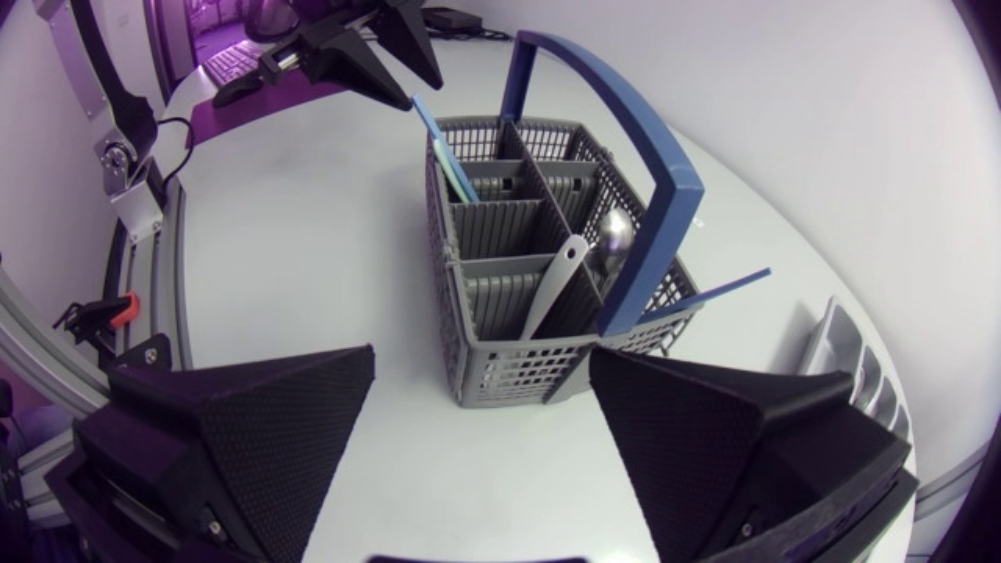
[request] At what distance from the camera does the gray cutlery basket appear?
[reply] It's about 0.254 meters away.
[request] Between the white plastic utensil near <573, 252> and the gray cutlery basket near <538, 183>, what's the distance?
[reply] Around 0.073 meters, point to point.
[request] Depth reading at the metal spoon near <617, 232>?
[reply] About 0.205 meters.
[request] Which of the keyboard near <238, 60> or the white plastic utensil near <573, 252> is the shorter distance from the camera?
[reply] Pretty sure it's the white plastic utensil.
